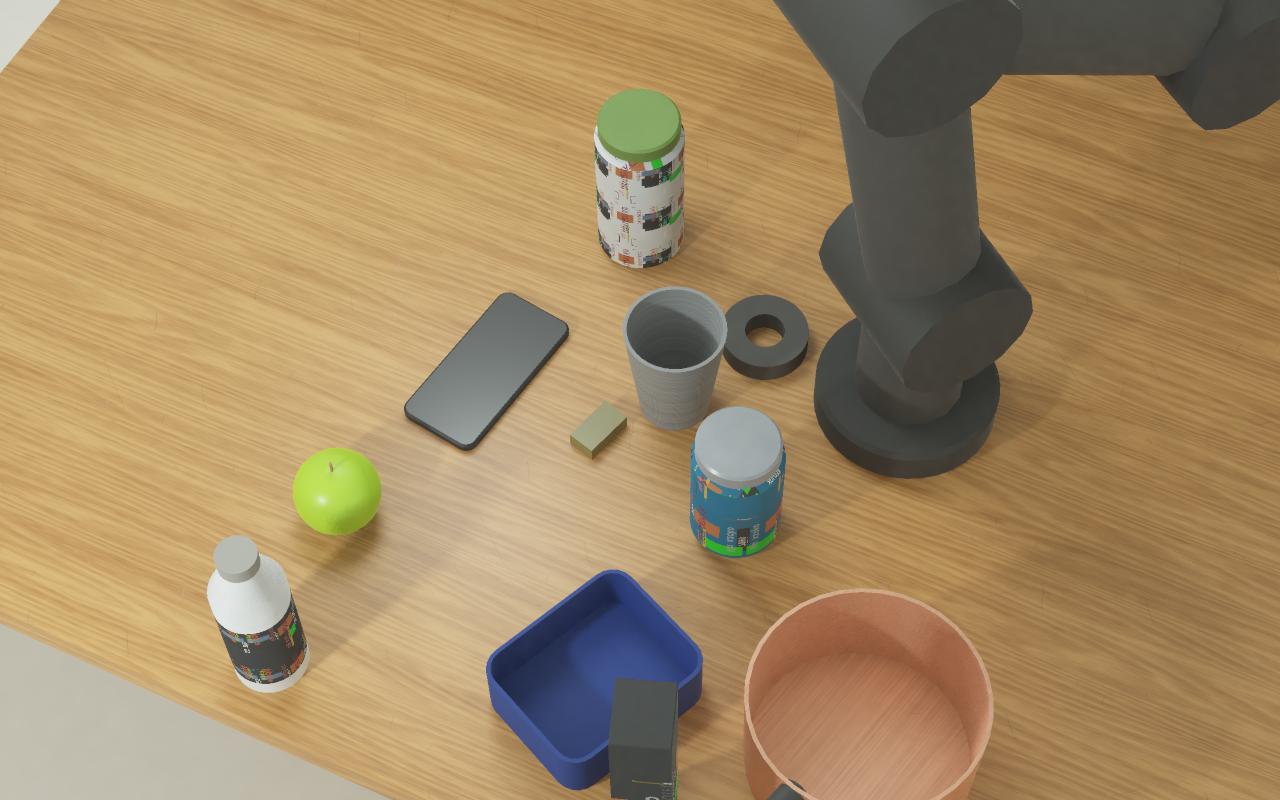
[request] Give me the range from the camera to the jar near column 737, row 482. Measure in m.
[reply] 1.54
[request] Find the depth of the phone near column 486, row 371. Measure in m.
[reply] 1.72
[request] For this image, determine the depth of the block near column 598, row 430. Measure in m.
[reply] 1.68
